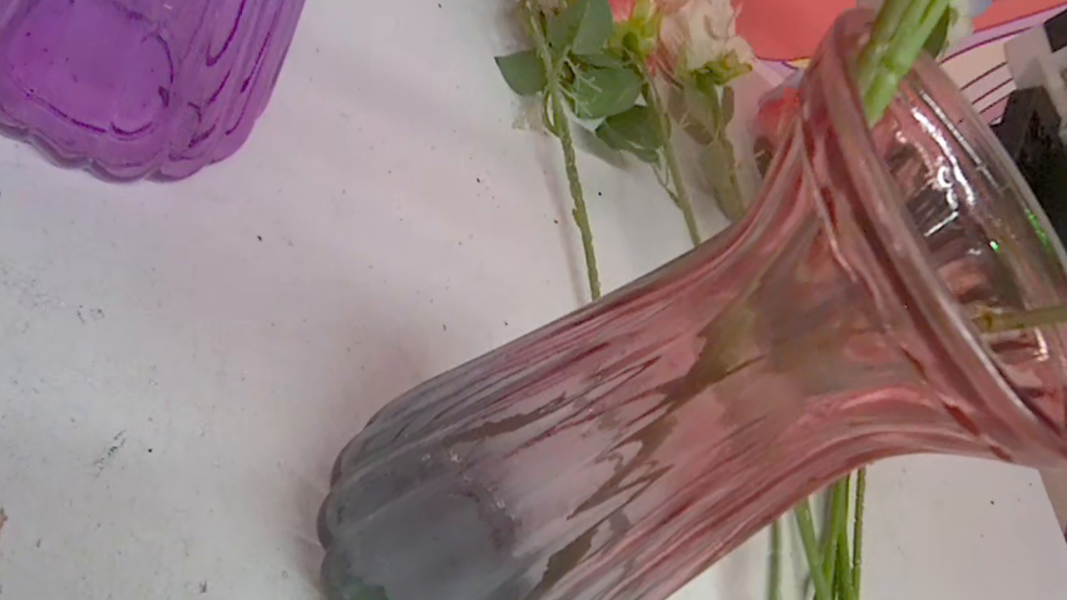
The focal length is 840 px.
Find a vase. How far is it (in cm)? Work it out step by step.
Pixel: (573, 470)
Edge pixels: (325, 498), (1040, 212)
Span in the image = sqrt((1040 - 325)^2 + (498 - 212)^2) = 770 px
Physical span: about 21.3 cm
Depth = focal length * physical span / span in the image = 840 * 21.3 / 770 = 23.2 cm
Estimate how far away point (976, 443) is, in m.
0.151
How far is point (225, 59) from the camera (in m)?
0.262
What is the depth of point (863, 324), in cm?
14.8
